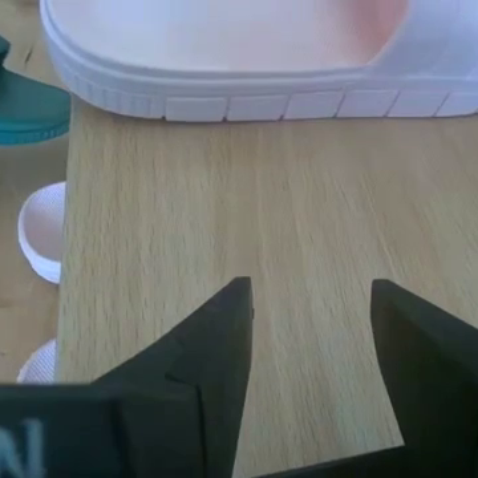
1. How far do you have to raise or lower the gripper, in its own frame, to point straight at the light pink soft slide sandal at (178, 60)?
Up by 62 mm.
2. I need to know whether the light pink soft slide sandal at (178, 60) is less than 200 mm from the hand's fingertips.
Yes.
